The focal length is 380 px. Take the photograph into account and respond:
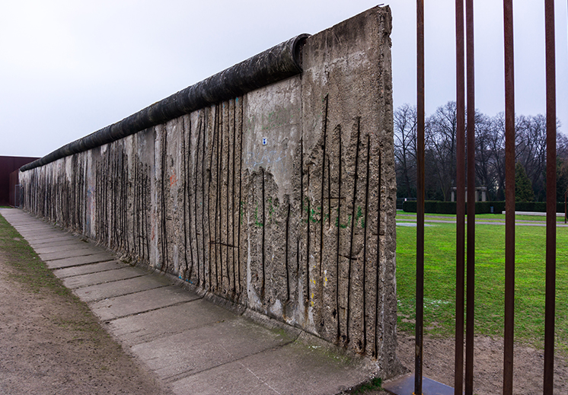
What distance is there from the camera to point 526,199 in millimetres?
28375

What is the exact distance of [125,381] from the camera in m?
2.39

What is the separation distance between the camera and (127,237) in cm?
630

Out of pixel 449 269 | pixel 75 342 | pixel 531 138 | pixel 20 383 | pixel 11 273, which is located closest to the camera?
pixel 20 383

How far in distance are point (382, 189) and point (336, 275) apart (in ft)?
2.31

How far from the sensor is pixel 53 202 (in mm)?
11984

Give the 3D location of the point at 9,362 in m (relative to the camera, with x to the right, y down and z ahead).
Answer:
(-1.76, 1.06, 2.44)

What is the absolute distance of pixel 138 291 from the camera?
448 cm

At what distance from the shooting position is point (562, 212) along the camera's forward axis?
2408 centimetres

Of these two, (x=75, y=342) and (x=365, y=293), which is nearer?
(x=365, y=293)

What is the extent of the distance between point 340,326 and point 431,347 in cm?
82

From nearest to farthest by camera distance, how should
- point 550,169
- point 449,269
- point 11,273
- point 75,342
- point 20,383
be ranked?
point 550,169
point 20,383
point 75,342
point 11,273
point 449,269

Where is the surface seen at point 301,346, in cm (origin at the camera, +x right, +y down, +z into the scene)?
(13, 109, 279)

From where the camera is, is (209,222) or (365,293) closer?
(365,293)

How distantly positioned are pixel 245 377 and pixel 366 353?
0.79 meters

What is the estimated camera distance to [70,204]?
998 centimetres

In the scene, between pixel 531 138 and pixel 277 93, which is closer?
pixel 277 93

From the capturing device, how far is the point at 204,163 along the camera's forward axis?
4250 mm

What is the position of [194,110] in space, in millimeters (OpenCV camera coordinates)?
(-1045, -1014, 4449)

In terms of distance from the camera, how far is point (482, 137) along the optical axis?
27.2m

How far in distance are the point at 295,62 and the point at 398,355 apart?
2.33m

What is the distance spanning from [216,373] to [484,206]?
29286 millimetres

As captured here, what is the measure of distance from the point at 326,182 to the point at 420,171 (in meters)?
0.76
